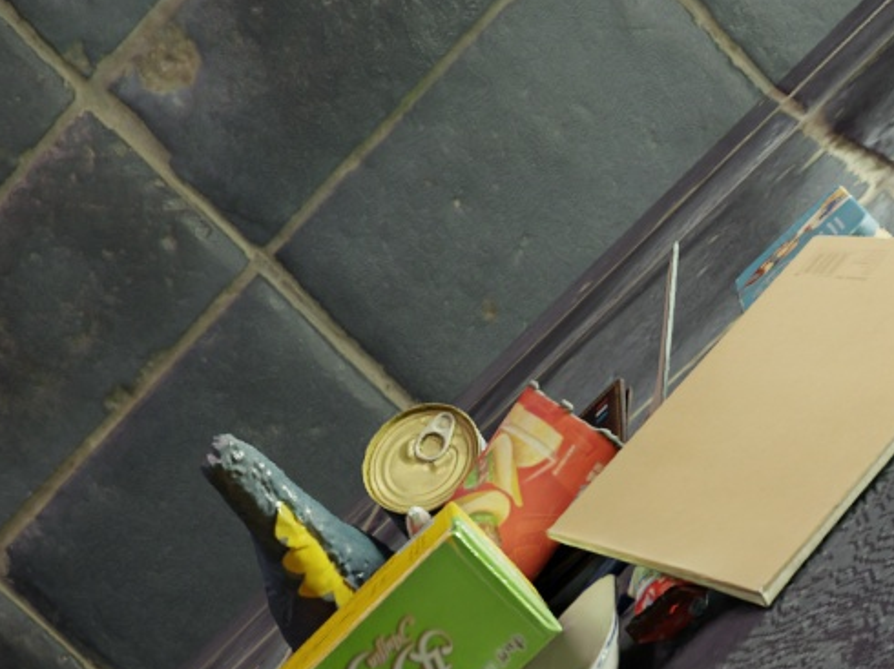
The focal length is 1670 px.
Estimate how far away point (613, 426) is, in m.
0.997
